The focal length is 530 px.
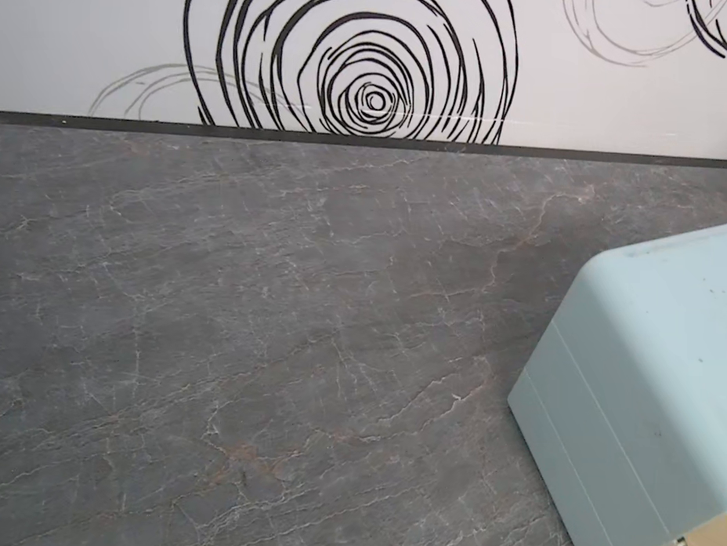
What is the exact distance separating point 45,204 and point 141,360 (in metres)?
0.153

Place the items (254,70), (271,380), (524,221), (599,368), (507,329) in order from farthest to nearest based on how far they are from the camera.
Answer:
(254,70) → (524,221) → (507,329) → (271,380) → (599,368)

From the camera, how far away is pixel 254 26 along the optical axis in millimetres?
515

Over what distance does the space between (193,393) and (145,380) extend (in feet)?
0.099

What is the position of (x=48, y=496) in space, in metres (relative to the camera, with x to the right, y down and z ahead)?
(-0.168, 0.118, 0.342)

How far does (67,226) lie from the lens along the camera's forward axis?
458mm

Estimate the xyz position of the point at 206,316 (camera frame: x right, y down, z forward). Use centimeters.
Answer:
(-10.5, 3.1, 41.8)

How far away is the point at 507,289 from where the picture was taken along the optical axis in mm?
450

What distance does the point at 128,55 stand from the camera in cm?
52.6

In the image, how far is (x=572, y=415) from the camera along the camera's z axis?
0.951 feet

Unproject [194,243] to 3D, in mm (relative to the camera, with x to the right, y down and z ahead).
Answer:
(-122, -20, 457)

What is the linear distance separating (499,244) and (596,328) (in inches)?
9.15

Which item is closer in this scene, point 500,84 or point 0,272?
point 0,272

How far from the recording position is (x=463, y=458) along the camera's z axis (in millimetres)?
358

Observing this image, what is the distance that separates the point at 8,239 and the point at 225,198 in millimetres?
143

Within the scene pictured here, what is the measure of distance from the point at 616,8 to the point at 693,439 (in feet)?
1.531

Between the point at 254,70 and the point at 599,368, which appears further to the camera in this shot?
the point at 254,70

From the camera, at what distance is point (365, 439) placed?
36.5cm

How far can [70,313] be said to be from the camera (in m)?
0.413

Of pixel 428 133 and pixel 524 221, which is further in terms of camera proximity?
pixel 428 133

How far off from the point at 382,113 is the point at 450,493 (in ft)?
1.238

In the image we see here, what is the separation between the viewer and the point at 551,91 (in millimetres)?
572

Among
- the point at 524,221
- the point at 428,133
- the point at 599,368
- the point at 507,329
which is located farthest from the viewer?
the point at 428,133
